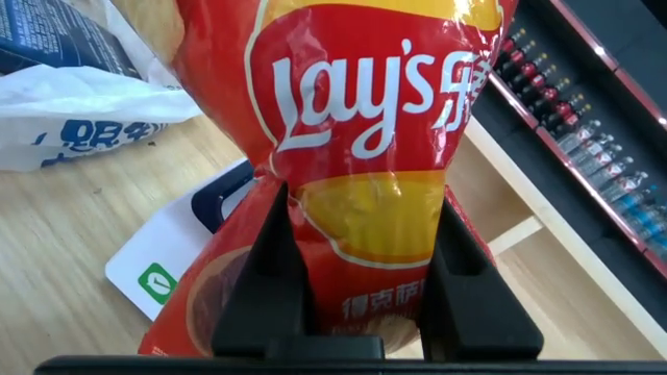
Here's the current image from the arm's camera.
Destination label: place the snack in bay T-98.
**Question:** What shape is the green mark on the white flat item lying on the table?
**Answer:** Roughly square

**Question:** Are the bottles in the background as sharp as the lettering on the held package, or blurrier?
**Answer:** Somewhat blurrier

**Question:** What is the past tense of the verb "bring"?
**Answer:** The past tense of "bring" is "brought".

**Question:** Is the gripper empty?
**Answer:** No, the gripper is holding a red and yellow bag.

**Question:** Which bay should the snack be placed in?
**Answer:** The snack should be placed in bay T-98.

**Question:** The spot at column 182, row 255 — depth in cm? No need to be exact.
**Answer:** 17

